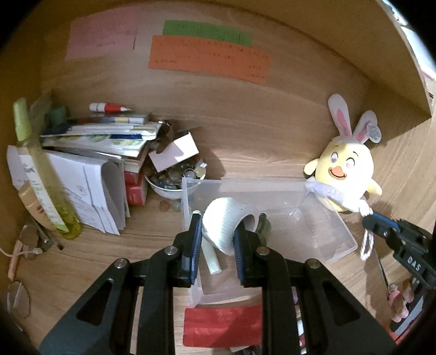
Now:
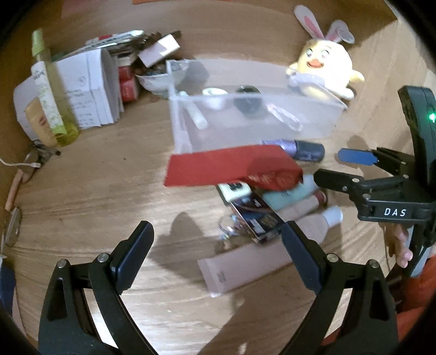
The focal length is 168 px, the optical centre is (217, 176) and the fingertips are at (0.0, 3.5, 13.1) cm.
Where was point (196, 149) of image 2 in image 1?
[210, 301]
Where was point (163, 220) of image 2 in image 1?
out of view
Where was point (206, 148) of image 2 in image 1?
[220, 300]
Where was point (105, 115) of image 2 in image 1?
[110, 226]
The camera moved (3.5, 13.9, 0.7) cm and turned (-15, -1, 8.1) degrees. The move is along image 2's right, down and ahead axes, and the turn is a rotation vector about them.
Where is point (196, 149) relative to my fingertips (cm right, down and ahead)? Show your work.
Match in image 1: (210, 301)
Lens distortion: too large to triangulate
Depth ≈ 19.4 cm
Right of the camera = (x - centre x) × depth / focal length = (196 - 217) × 19.4 / 168 = -2.4 cm
Down from the camera = (y - centre y) × depth / focal length = (149 - 176) × 19.4 / 168 = -3.1 cm
From the fingertips = (right, down, depth) - fingertips = (-2.4, -3.1, 19.4) - (0.0, 3.5, 13.1) = (-2.4, -6.6, 6.3) cm
Would the fingertips close on that exact spot? no
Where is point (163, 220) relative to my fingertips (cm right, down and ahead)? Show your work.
Match in image 1: out of view, so can't triangulate
Depth ≈ 14.5 cm
Right of the camera ≈ -5.0 cm
Down from the camera ≈ 4.0 cm
From the fingertips = (right, down, depth) - fingertips = (-5.0, 4.0, 14.5) - (0.0, 3.5, 13.1) = (-5.0, 0.5, 1.4) cm
Would the fingertips close on that exact spot? maybe
